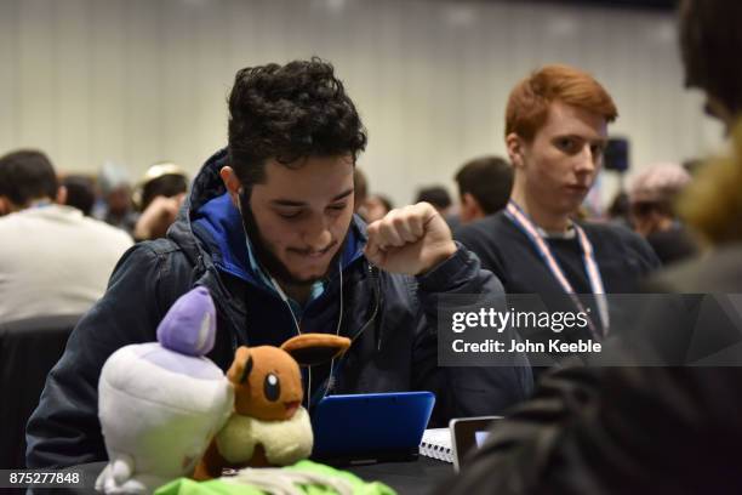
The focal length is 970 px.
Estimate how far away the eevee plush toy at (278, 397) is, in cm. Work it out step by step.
Edge pixels: (193, 476), (349, 339)
Actual size ~ 24.8 cm
Size in the image = sqrt((349 - 193)**2 + (476 - 339)**2) = 208 px
Depth = focal length * actual size / size in the image = 970 * 24.8 / 208 = 115.7 cm
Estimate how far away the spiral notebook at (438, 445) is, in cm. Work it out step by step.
Edge pixels: (447, 427), (447, 462)
Actual size ~ 5.5 cm
Size in the image = 462 - 427 = 35 px
Depth = focal length * actual size / size in the image = 970 * 5.5 / 35 = 152.4 cm
